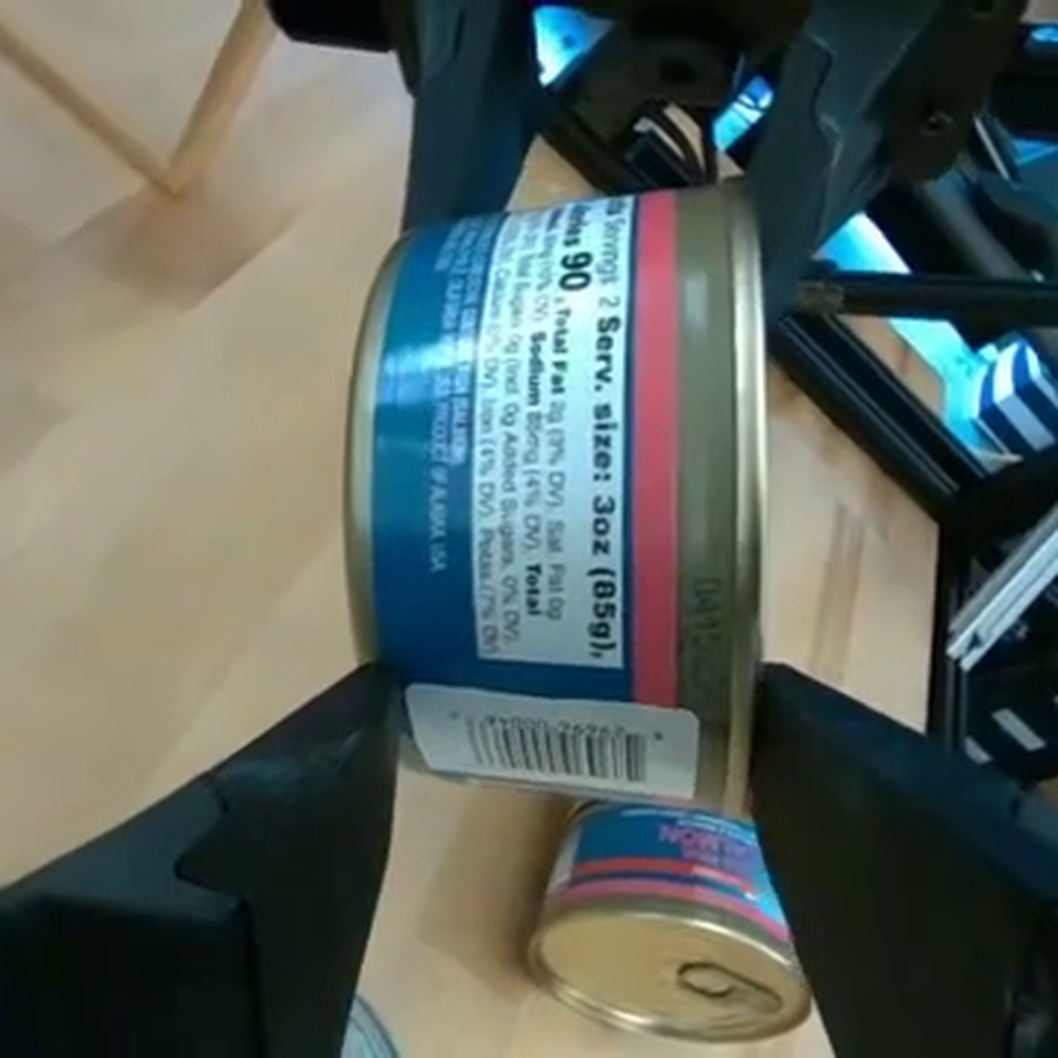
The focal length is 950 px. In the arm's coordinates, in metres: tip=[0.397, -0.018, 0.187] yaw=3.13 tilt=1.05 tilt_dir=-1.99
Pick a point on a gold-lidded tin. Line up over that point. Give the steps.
Gold-lidded tin: pixel (559, 365)
Where the gripper would land: (554, 703)
Offset right in the picture ≈ -0.014 m
Offset up in the picture ≈ 0.027 m
Picture right, in the arm's axes = (cos(yaw), sin(yaw)) = (cos(3.13), sin(3.13)) = (-1.000, 0.012)
Picture up, in the arm's axes = (-sin(yaw), cos(yaw)) = (-0.012, -1.000)
Move = offset right · picture right + offset up · picture up = -0.014 · (-1.000, 0.012) + 0.027 · (-0.012, -1.000) = (0.014, -0.027) m
New position = tip + move = (0.397, -0.018) + (0.014, -0.027) = (0.411, -0.045) m
Distance to move = √(0.014² + (-0.027)²) = 0.030 m
Lined up before moving (within 0.02 m)? 0.030 ≥ 0.02, so no
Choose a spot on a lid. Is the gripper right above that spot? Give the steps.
Lid: pixel (671, 974)
Where the gripper would land: (554, 703)
Offset right in the picture ≈ 0.166 m
Offset up in the picture ≈ 0.001 m
Picture right, in the arm's axes = (cos(yaw), sin(yaw)) = (cos(3.13), sin(3.13)) = (-1.000, 0.012)
Picture up, in the arm's axes = (-sin(yaw), cos(yaw)) = (-0.012, -1.000)
Move = offset right · picture right + offset up · picture up = 0.166 · (-1.000, 0.012) + 0.001 · (-0.012, -1.000) = (-0.166, 0.001) m
New position = tip + move = (0.397, -0.018) + (-0.166, 0.001) = (0.231, -0.017) m
Distance to move = √((-0.166)² + 0.001²) = 0.166 m
Lined up (within 0.02 m)? 0.166 ≥ 0.02, so no
